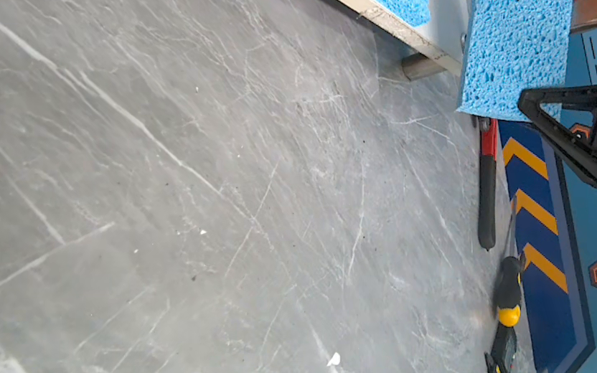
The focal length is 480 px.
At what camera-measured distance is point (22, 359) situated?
0.19m

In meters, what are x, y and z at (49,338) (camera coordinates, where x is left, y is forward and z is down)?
(0.086, 0.198, 0.050)

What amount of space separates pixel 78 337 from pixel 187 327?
48 mm

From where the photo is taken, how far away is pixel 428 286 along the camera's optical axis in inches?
16.97

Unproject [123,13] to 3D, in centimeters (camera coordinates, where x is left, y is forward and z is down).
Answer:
(7.8, 23.7, -7.6)

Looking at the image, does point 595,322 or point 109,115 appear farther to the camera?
point 595,322

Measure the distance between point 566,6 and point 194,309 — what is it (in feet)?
1.11

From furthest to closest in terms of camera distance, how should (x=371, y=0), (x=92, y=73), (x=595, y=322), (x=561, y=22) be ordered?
(x=595, y=322) > (x=561, y=22) > (x=371, y=0) > (x=92, y=73)

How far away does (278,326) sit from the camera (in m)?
0.28

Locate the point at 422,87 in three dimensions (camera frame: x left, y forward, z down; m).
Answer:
(-0.132, 0.487, -0.098)

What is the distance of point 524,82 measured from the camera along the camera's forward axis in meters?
0.34

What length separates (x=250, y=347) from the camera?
26.7cm

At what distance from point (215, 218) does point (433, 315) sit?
253 millimetres

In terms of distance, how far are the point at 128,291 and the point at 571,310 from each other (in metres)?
0.67

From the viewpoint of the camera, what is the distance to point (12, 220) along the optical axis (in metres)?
0.19

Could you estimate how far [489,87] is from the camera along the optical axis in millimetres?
349

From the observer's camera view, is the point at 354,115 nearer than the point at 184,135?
No

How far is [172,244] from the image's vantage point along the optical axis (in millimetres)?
240

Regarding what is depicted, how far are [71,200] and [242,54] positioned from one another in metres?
0.12

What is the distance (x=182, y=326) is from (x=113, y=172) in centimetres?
7.2

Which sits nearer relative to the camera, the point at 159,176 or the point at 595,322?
the point at 159,176

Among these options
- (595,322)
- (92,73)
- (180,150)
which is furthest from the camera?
(595,322)

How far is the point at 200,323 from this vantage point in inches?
9.71
